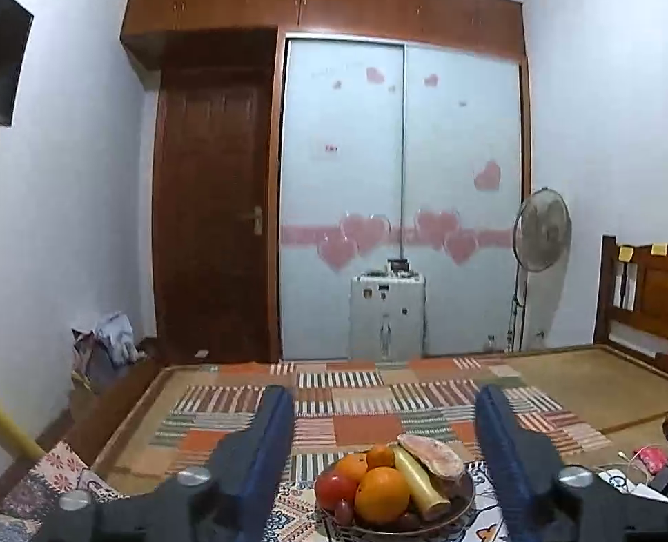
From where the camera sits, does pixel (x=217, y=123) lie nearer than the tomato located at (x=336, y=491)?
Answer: nope
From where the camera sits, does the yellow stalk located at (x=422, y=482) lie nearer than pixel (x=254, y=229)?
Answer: yep
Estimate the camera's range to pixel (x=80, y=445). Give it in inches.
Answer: 30.1 in
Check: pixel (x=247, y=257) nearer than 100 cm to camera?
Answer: nope
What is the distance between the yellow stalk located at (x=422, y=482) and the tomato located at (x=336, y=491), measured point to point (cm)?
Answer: 10.0 cm
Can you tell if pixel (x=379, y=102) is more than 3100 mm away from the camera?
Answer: nope
